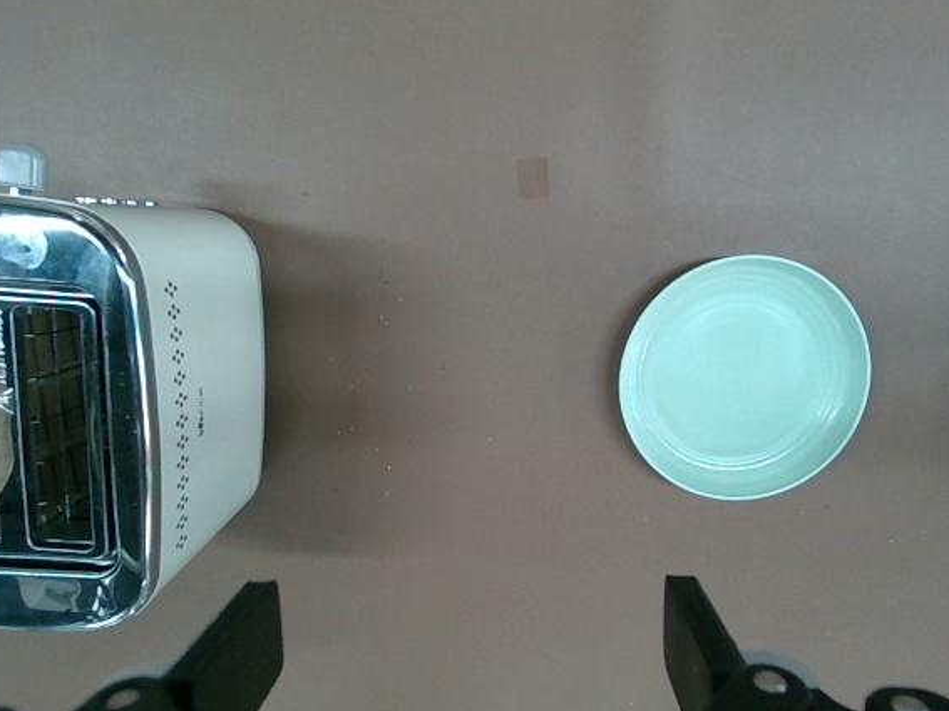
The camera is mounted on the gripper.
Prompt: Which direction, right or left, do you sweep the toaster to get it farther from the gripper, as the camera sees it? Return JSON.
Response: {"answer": "left"}

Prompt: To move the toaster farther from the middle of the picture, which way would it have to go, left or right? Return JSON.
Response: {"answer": "left"}

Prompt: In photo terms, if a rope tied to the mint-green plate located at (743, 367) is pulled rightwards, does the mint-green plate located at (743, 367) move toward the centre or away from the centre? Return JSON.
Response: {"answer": "away from the centre"}

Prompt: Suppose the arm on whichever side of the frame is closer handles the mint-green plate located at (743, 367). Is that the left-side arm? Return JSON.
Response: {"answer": "no"}

